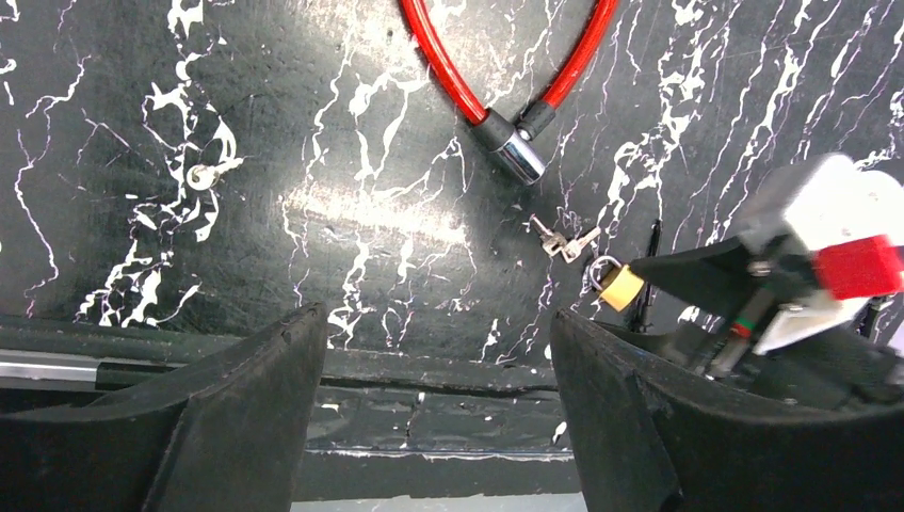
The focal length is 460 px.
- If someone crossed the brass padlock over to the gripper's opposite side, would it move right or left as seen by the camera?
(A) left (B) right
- A
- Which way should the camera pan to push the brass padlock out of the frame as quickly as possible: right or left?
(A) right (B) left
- B
